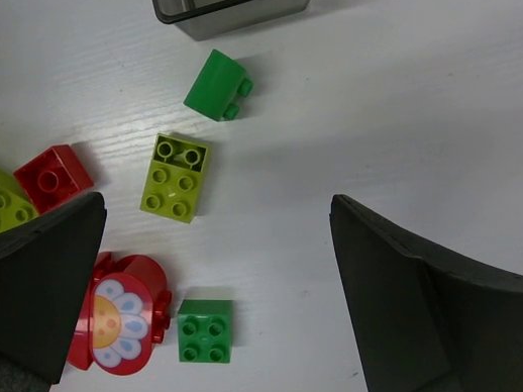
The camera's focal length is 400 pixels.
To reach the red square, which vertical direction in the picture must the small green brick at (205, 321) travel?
Up.
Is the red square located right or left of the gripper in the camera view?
Left.
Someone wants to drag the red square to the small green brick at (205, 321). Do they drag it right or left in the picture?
Right.
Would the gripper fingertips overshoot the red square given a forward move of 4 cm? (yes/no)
No.
